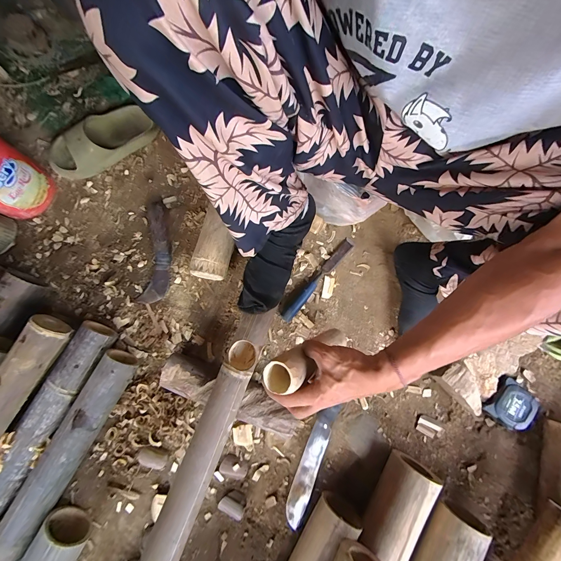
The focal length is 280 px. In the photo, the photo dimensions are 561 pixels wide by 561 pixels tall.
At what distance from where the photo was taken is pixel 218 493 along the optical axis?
54.8 centimetres

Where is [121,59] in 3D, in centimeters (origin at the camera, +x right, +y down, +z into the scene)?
(-10.1, -14.0, 17.8)

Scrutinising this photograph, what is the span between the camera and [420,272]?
0.526 m

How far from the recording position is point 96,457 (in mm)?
553

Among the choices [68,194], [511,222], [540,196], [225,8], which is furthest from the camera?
[68,194]

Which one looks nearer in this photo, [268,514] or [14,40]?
[268,514]

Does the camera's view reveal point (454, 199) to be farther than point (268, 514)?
No

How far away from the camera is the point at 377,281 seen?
0.610 metres

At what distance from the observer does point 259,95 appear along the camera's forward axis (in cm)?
21.5

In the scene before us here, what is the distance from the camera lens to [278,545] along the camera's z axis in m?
0.539

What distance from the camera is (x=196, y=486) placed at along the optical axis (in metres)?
0.442

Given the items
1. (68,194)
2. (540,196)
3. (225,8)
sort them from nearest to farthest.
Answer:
(225,8)
(540,196)
(68,194)

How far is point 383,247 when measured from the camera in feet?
2.054

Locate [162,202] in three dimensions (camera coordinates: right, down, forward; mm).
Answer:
(-262, -173, 624)

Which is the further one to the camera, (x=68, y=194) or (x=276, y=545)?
(x=68, y=194)

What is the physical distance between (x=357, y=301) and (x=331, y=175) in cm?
27.4

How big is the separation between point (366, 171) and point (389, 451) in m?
0.518

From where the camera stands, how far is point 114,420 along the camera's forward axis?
561mm

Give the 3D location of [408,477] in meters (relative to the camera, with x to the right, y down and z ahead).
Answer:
(0.217, 0.335, 0.477)

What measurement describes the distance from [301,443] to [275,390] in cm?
30.1

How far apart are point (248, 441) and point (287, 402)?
0.953ft

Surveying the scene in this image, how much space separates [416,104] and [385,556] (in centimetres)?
64.3

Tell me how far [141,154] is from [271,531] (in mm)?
848
